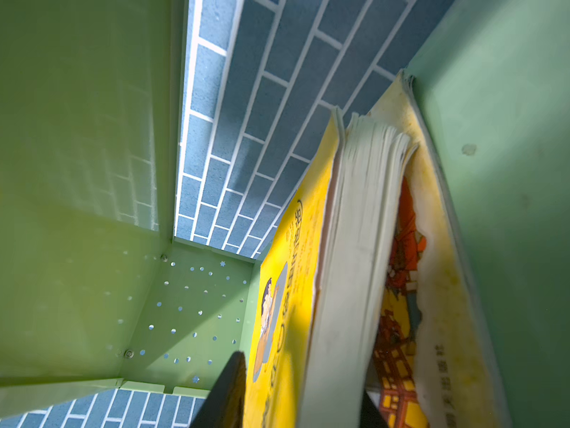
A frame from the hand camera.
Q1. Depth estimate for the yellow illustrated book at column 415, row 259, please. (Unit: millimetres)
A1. 105

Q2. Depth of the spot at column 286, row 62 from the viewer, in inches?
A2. 12.2

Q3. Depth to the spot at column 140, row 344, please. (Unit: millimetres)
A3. 316

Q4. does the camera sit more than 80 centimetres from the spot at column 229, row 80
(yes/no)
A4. no

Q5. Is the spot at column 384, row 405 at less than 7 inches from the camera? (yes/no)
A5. yes

